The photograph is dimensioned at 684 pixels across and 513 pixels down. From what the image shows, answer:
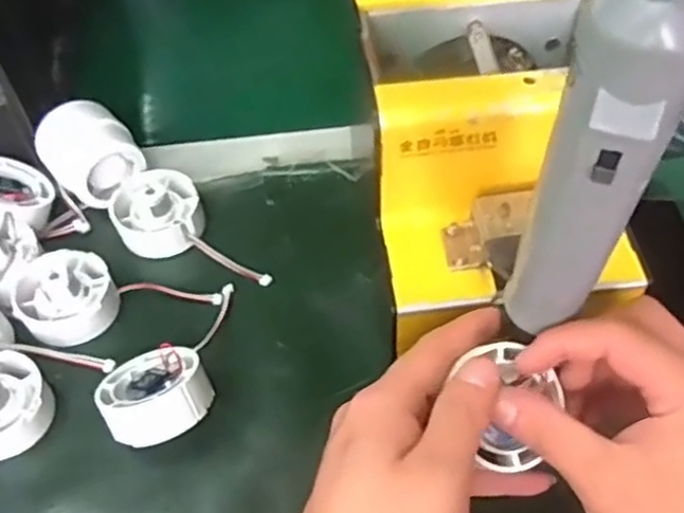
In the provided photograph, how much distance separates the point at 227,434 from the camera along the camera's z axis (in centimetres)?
37.5

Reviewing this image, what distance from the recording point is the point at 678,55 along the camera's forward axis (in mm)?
170

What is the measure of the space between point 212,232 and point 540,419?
262mm

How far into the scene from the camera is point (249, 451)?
367mm

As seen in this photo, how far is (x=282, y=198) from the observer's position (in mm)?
480

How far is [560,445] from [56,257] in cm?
31.7

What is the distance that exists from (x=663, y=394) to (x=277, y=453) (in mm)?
193

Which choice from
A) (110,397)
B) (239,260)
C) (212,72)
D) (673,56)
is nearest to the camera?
(673,56)

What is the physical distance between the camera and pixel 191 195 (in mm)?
469

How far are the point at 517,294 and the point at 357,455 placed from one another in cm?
9.5

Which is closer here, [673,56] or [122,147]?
[673,56]

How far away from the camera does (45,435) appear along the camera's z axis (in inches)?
15.02

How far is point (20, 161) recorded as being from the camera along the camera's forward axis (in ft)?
1.587

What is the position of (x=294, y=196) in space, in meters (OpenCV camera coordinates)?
(-0.030, -0.038, 0.480)

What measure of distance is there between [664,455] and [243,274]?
0.876ft

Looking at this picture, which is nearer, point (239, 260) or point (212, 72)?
point (239, 260)

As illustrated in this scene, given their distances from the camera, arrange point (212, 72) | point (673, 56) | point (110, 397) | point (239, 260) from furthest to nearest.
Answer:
1. point (212, 72)
2. point (239, 260)
3. point (110, 397)
4. point (673, 56)

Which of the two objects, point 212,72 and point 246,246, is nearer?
point 246,246

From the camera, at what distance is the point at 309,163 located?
50.2 centimetres

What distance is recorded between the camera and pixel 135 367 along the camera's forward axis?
38.7 centimetres

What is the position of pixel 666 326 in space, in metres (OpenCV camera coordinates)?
(0.133, 0.029, 0.282)

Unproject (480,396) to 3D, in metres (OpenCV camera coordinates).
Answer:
(0.054, 0.054, 0.267)

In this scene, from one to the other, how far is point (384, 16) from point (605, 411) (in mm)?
219
